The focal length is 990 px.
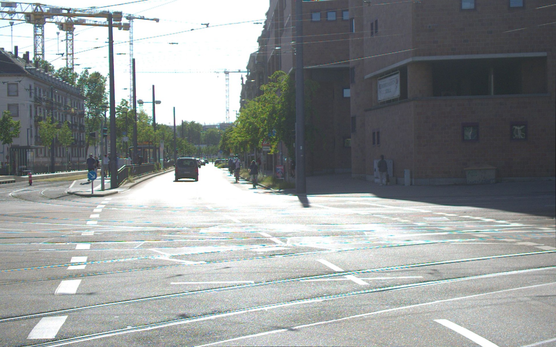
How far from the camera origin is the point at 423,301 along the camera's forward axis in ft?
34.7

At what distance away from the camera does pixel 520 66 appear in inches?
2218

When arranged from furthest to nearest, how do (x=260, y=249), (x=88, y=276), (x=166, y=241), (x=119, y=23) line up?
1. (x=119, y=23)
2. (x=166, y=241)
3. (x=260, y=249)
4. (x=88, y=276)

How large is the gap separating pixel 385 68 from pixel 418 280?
47.8 meters

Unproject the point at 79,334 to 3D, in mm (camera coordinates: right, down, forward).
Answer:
(-1814, 1512, 9149)

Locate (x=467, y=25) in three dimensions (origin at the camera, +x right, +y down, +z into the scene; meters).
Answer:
(9.72, -7.29, 50.38)

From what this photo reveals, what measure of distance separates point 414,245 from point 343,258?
8.05ft

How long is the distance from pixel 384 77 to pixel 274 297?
5083 cm

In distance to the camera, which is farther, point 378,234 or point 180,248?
point 378,234

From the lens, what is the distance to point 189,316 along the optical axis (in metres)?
10.2

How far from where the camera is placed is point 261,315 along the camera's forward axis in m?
9.97

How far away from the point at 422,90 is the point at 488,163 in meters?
5.71

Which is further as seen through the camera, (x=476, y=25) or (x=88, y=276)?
(x=476, y=25)

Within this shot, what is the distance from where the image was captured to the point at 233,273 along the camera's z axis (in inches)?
539

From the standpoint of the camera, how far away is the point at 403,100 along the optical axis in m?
61.3

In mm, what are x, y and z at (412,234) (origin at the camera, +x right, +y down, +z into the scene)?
(2627, 1243, 19107)

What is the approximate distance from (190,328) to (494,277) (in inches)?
194

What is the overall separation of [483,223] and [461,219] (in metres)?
1.32

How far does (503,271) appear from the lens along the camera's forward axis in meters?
13.1

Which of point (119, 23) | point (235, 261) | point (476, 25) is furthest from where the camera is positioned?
point (119, 23)

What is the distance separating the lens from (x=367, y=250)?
16.3m

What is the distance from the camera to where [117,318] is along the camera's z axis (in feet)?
32.9

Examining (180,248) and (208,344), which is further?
(180,248)
